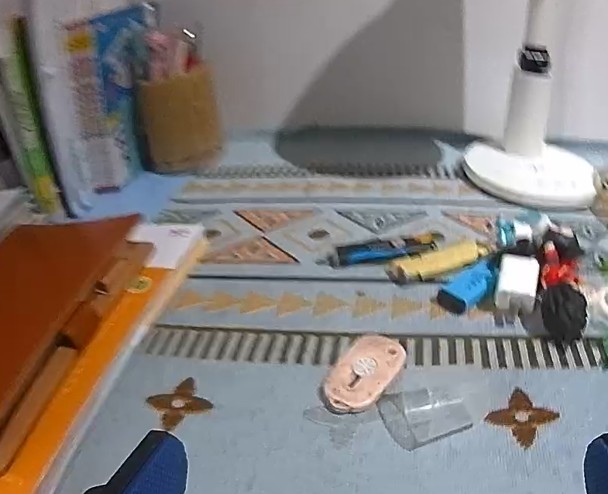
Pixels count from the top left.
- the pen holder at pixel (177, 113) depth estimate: 53.3 cm
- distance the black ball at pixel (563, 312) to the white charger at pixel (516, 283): 3.9 cm
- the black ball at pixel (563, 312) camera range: 26.9 cm
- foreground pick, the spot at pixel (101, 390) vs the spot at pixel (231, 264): the spot at pixel (101, 390)
